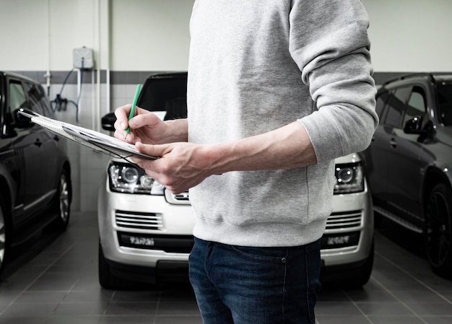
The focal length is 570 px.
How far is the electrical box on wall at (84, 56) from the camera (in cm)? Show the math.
Endpoints: (83, 46), (83, 69)
Physical size: about 32.1 cm
Apparent size = 69 - 46 = 23 px
Distance from the camera = focal length * physical size / apparent size = 570 * 32.1 / 23 = 795.5 cm
